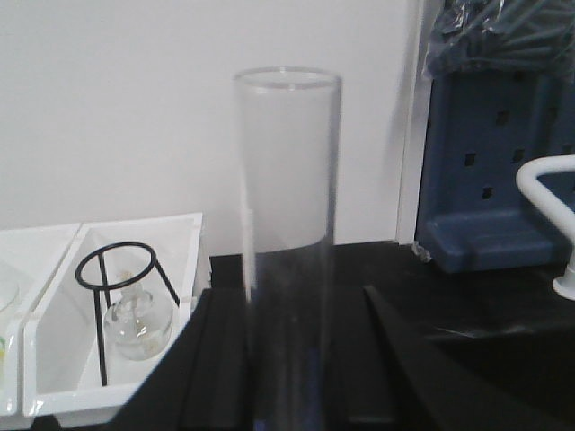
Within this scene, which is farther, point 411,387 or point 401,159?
point 401,159

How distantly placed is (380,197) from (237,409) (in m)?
0.62

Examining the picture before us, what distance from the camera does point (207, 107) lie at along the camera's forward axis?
58.8 centimetres

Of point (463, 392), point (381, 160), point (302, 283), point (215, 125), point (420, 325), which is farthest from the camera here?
point (381, 160)

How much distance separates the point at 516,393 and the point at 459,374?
599mm

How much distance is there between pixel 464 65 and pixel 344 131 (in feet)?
0.59

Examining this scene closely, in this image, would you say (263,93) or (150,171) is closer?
(263,93)

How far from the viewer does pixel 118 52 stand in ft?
1.79

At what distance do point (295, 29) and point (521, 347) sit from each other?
0.47m

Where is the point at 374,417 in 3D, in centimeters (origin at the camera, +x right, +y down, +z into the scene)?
(1.4, 3.5, 7.3)

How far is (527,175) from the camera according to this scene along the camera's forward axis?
18.49 inches

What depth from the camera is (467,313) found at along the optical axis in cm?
56.6

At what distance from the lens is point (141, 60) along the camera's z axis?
554 mm

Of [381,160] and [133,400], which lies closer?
[133,400]

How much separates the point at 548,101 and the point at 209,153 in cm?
45.7

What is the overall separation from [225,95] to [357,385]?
21.24 inches

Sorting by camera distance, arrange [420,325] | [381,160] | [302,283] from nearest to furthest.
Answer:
1. [302,283]
2. [420,325]
3. [381,160]

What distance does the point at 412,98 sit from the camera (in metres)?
0.60

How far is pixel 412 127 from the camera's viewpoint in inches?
24.19

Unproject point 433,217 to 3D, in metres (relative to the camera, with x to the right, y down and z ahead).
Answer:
(0.215, 0.022, 0.659)

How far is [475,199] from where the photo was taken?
66.0 cm

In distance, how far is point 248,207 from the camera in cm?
9.4

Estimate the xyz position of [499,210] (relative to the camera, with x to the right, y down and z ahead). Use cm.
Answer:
(31.4, 1.1, 66.9)
